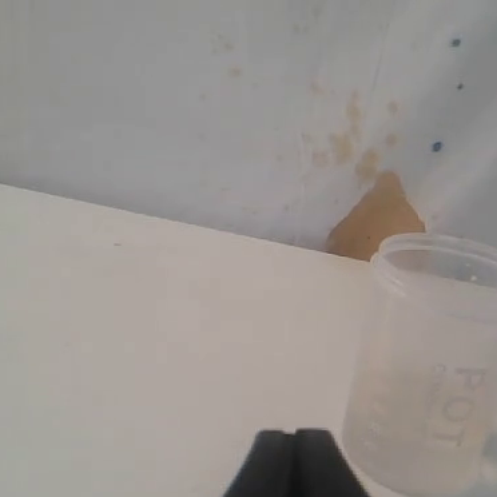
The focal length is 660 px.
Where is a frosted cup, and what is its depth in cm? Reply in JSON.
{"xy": [454, 301], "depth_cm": 36.1}
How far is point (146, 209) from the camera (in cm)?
77.4
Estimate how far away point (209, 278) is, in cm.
64.2
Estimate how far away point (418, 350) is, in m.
0.371
